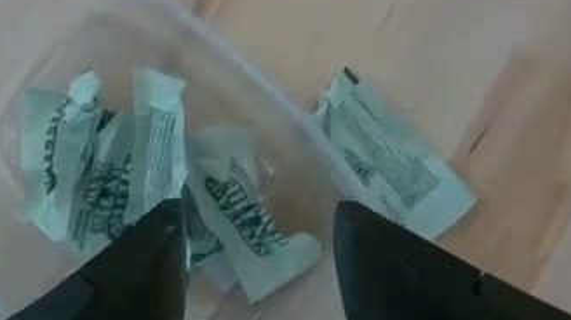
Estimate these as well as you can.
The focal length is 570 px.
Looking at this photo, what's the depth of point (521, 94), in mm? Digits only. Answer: 195
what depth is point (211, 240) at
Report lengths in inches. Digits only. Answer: 8
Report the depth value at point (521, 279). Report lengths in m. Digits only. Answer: 0.20
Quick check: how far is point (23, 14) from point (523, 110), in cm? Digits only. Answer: 17
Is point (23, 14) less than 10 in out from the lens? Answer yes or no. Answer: yes
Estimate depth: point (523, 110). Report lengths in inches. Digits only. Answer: 8
